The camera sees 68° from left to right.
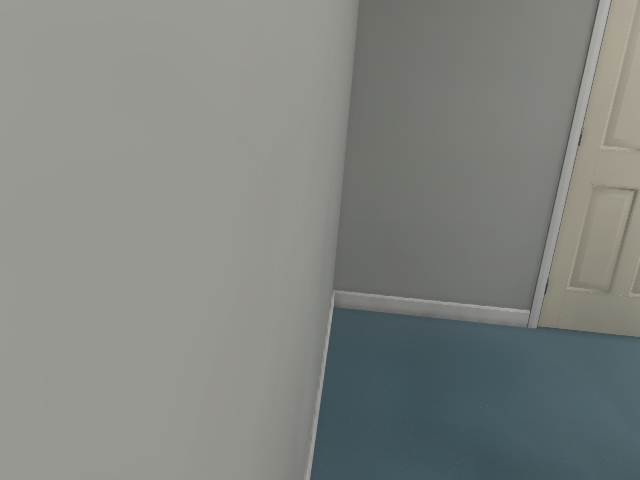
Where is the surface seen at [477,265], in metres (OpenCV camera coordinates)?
(0.859, 0.139, 2.607)

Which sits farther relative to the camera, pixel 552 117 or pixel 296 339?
pixel 552 117

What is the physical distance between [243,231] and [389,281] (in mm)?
2459

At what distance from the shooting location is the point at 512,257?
2.579m

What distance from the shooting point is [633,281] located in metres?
2.568

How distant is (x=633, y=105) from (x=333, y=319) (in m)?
1.829

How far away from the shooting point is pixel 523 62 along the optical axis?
2.310 metres

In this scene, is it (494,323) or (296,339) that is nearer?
(296,339)

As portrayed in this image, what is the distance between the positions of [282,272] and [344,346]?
192.1 centimetres

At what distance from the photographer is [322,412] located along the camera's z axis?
1.803 meters

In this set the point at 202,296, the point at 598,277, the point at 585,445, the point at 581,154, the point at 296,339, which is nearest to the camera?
the point at 202,296

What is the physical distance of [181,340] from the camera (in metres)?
0.178

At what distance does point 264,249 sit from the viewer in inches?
13.32

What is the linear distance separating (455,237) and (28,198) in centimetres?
260.8

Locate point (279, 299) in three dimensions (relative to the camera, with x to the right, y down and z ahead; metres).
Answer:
(-0.038, 0.056, 0.446)

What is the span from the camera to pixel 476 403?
193.6cm

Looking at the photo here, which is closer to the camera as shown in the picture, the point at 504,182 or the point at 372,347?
the point at 372,347

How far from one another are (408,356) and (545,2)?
1776 millimetres

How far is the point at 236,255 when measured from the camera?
254 mm

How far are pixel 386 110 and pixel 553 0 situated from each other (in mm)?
901

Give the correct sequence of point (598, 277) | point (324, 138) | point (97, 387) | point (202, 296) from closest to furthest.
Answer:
point (97, 387) → point (202, 296) → point (324, 138) → point (598, 277)

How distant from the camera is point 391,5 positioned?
2290 millimetres

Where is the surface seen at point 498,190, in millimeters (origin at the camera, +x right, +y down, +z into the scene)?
(928, -257, 2487)
